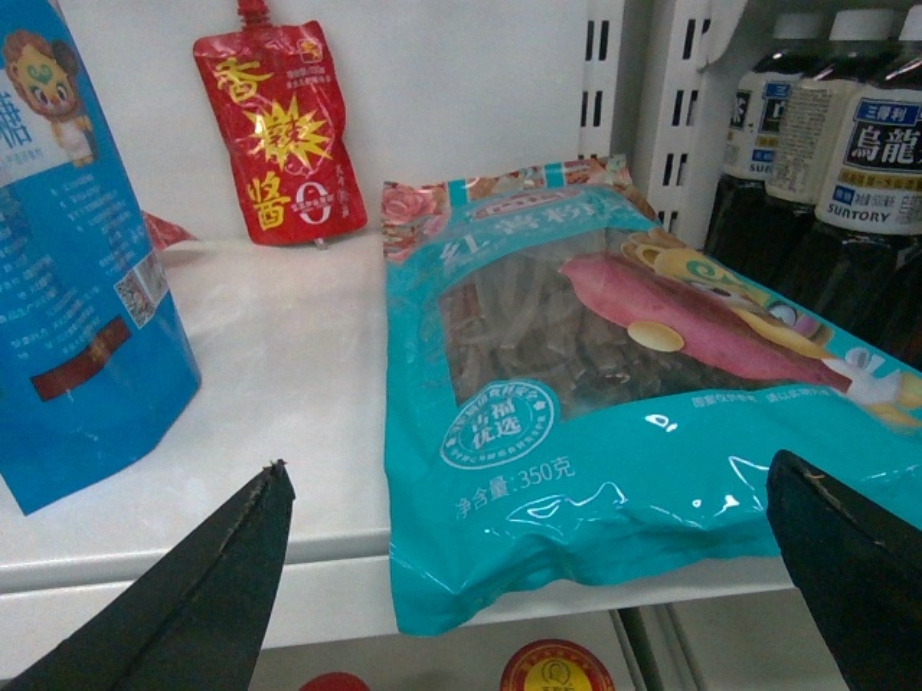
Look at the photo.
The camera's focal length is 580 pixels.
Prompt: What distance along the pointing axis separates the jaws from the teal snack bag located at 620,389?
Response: Estimated 92 millimeters.

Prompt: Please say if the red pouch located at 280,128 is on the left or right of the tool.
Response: My answer: left.

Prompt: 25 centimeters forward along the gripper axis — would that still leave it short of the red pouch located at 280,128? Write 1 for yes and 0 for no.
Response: 1

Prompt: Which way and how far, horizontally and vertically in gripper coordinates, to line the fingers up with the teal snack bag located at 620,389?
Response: It's 42 millimeters right and 39 millimeters down in the gripper's frame.

